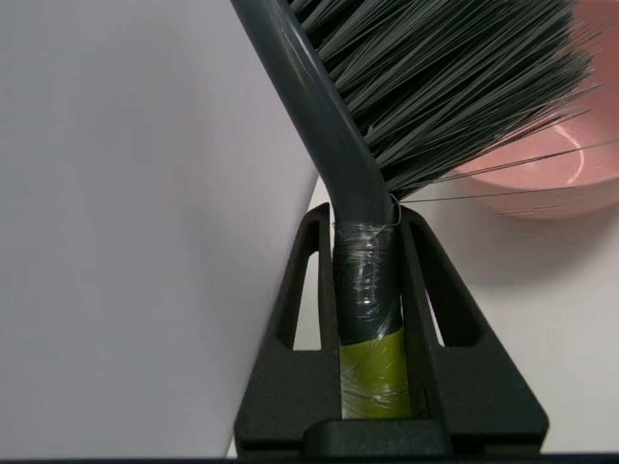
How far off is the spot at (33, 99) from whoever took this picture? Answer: 17.3 cm
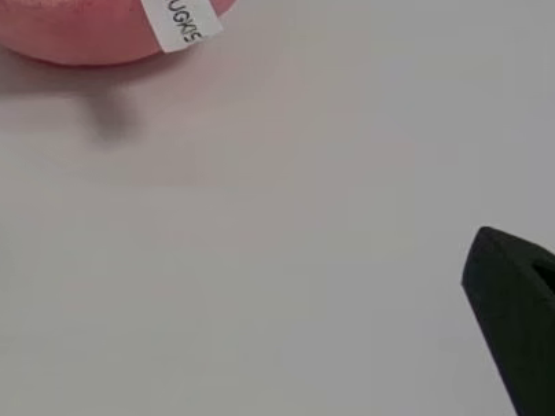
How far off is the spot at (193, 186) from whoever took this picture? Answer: 29.3 cm
